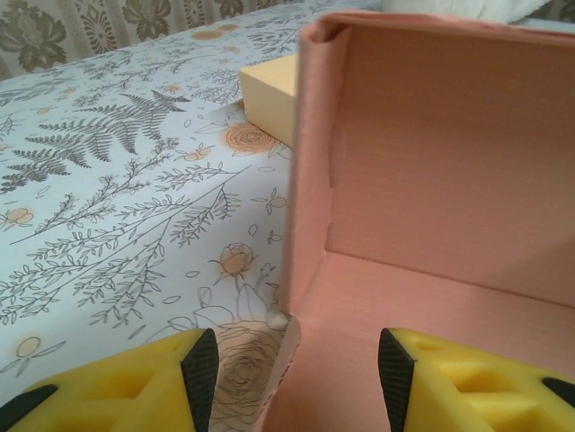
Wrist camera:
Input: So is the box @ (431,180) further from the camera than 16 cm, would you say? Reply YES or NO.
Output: NO
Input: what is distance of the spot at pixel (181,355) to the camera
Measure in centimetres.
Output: Maybe 7.5 cm.
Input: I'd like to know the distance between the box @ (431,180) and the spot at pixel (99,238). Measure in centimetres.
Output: Roughly 16.5 cm in a straight line.
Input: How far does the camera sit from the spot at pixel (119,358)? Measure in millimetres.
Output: Roughly 74 mm.
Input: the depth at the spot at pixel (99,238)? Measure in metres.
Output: 0.184 m.
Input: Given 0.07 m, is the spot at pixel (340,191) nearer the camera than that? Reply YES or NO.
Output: NO
